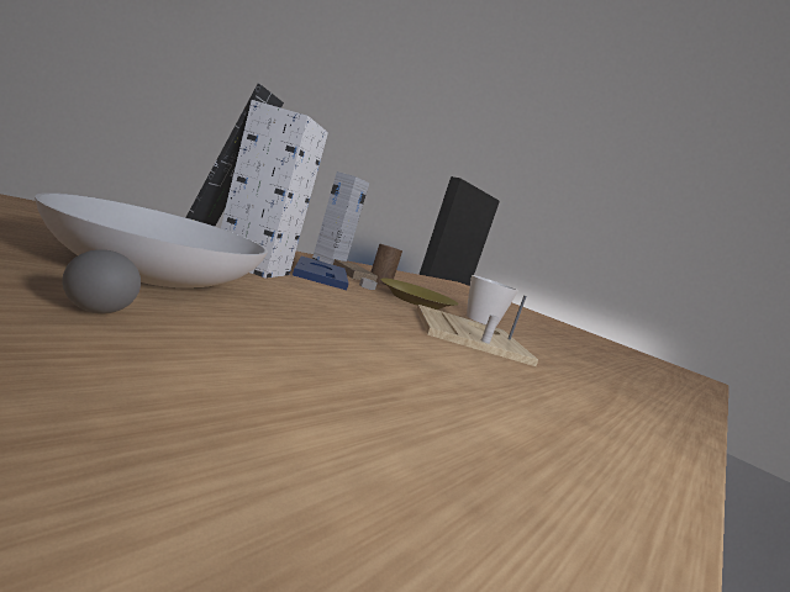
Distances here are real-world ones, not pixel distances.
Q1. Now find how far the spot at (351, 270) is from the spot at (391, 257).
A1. 0.091 metres

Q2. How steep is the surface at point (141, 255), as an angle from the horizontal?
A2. 59 deg

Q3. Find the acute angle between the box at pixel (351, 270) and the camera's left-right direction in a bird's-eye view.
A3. 58 deg

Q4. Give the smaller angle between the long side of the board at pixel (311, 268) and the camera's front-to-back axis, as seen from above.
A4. 12 deg

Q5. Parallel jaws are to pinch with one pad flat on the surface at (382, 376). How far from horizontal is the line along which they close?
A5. 90 deg

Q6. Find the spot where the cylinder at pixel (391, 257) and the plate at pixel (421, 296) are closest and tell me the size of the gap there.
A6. 0.031 metres

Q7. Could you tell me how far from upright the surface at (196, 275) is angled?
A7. 45 deg

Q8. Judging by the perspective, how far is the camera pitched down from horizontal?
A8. 9 deg

